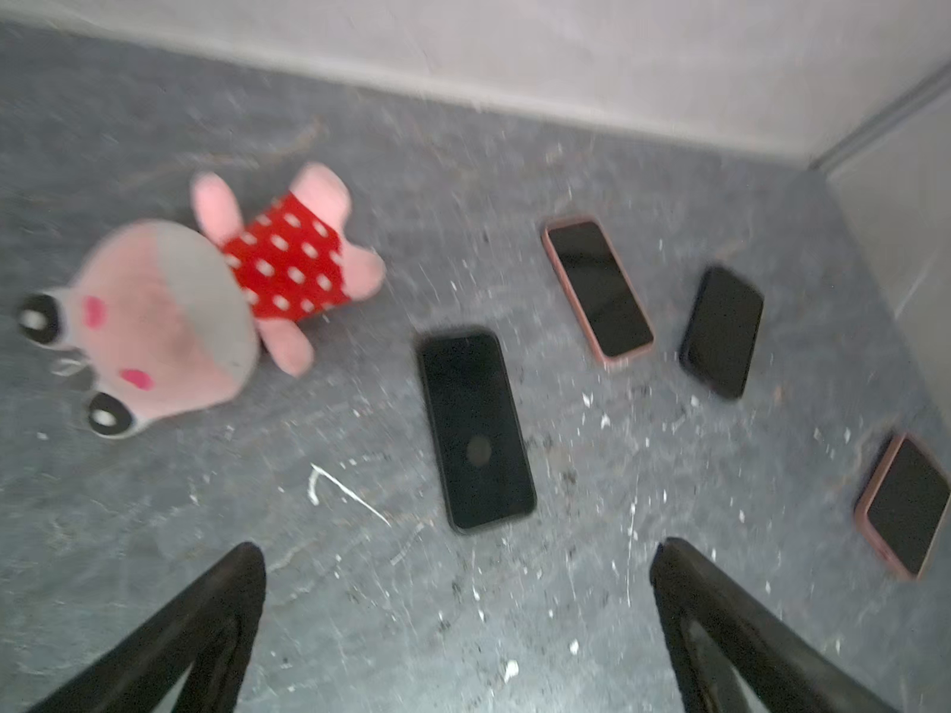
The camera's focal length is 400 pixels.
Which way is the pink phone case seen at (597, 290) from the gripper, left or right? right
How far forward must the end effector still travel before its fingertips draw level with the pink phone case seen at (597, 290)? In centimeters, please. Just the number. 31.6
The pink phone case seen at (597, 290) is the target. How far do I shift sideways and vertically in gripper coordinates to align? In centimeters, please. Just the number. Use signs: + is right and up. [13.8, -5.1]
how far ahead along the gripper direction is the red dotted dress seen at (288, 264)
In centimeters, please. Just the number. 20.1
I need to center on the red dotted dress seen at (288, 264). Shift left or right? left
